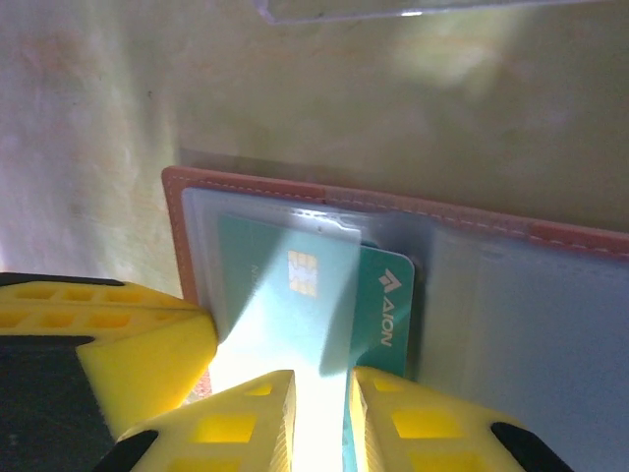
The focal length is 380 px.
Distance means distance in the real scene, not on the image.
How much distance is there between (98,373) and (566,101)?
0.110 metres

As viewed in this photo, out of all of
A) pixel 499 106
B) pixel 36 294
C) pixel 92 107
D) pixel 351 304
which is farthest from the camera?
pixel 92 107

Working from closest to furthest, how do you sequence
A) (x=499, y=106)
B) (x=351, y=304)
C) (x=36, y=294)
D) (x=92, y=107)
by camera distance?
(x=499, y=106) → (x=351, y=304) → (x=36, y=294) → (x=92, y=107)

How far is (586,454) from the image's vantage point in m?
0.074

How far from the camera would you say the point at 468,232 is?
0.245ft

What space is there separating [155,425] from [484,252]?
6.8 centimetres

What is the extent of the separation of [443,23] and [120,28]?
10.1cm

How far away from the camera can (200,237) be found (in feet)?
0.388

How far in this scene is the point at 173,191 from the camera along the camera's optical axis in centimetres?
12.4

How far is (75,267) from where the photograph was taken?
0.649ft

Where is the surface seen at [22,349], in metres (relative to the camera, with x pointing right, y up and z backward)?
(-0.065, -0.025, -0.083)

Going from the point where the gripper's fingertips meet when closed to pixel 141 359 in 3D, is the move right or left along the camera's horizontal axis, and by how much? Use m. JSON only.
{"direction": "left", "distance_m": 0.047}

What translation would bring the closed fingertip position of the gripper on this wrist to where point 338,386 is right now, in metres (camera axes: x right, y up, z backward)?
(0.004, -0.004, -0.009)

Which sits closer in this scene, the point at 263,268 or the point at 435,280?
the point at 435,280

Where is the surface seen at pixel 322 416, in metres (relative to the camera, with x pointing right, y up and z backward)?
(0.002, -0.052, -0.110)

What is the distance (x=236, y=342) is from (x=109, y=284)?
0.047 meters

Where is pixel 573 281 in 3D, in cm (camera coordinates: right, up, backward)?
(4.5, -0.8, -6.7)

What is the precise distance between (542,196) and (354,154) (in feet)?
0.124

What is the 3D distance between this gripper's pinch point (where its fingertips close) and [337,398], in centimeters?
1.4

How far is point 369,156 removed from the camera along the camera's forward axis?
0.273 feet

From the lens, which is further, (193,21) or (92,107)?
(92,107)

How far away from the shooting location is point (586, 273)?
0.065 metres

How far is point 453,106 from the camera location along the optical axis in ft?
0.231

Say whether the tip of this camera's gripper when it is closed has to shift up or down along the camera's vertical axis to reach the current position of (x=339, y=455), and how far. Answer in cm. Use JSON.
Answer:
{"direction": "down", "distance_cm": 2.7}

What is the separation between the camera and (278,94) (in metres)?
0.092

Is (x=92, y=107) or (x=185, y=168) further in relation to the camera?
(x=92, y=107)

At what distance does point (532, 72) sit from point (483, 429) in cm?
5.9
